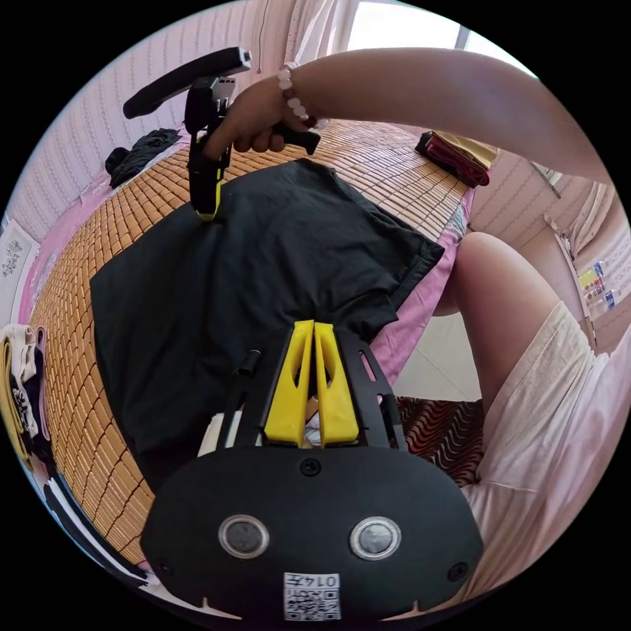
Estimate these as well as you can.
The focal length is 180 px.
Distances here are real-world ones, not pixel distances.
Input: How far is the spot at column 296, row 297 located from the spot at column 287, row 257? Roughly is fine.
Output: 5 centimetres.
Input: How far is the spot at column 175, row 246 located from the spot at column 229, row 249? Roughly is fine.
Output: 9 centimetres.
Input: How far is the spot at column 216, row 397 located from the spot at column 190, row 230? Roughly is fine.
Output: 24 centimetres.
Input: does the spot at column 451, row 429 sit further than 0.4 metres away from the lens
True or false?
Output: False.
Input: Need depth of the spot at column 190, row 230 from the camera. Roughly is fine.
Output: 22 centimetres.
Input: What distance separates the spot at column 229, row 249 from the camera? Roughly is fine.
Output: 21 centimetres.
